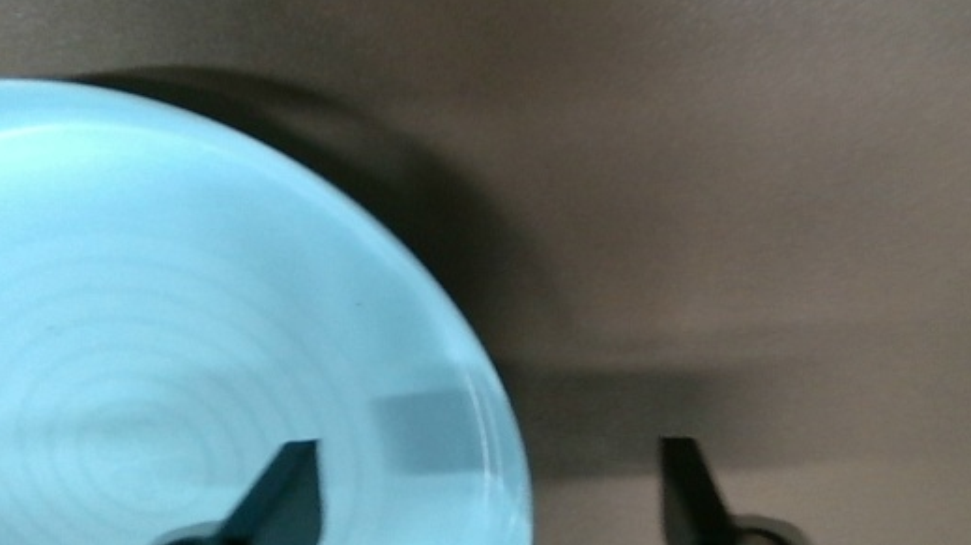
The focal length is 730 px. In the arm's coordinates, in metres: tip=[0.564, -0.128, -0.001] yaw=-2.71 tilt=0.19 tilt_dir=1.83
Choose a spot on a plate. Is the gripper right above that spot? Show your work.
Plate: at (165, 306)
Spot straight below the gripper: (490, 462)
Gap right in the picture: about -0.070 m
Gap up in the picture: about 0.038 m
Picture right, in the arm's axes = (cos(yaw), sin(yaw)) = (cos(-2.71), sin(-2.71)) = (-0.908, -0.418)
Picture up, in the arm's axes = (-sin(yaw), cos(yaw)) = (0.418, -0.908)
Move = gap right * picture right + gap up * picture up = -0.070 * (-0.908, -0.418) + 0.038 * (0.418, -0.908) = (0.079, -0.005) m
Target = tip + move = (0.564, -0.128) + (0.079, -0.005) = (0.643, -0.133) m
Length of the move = sqrt(0.079^2 + (-0.005)^2) = 0.079 m
Lined up (within 0.02 m)? 0.079 >= 0.02, so no
